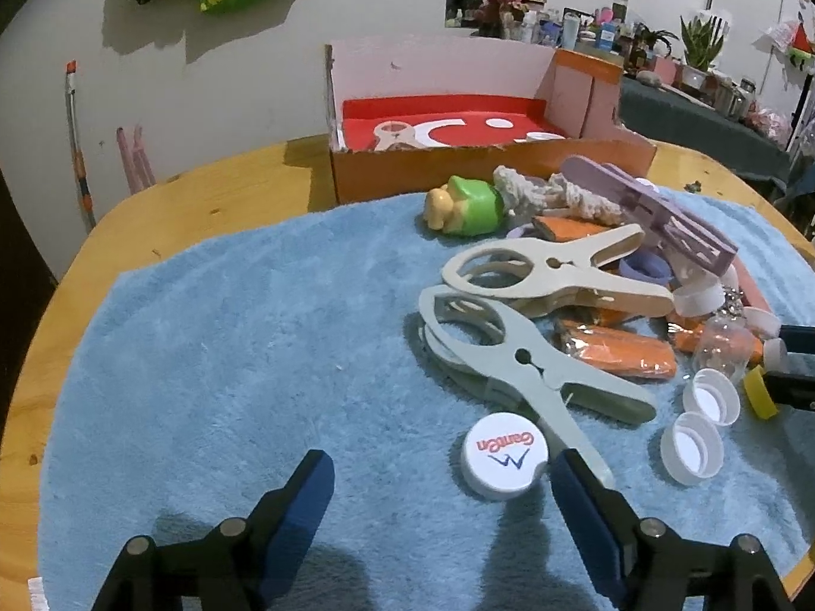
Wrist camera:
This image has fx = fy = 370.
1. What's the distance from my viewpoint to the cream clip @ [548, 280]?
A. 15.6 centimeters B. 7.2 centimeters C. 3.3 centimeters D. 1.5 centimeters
A. 15.6 centimeters
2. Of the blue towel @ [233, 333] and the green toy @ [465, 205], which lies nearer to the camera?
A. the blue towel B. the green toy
A. the blue towel
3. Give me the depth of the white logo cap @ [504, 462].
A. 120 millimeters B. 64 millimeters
A. 120 millimeters
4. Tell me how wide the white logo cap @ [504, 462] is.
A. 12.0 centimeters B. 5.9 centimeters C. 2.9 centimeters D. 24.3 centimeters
C. 2.9 centimeters
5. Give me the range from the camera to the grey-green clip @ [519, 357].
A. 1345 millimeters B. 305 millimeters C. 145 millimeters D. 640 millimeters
C. 145 millimeters
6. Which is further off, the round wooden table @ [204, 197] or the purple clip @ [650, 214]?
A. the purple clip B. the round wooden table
B. the round wooden table
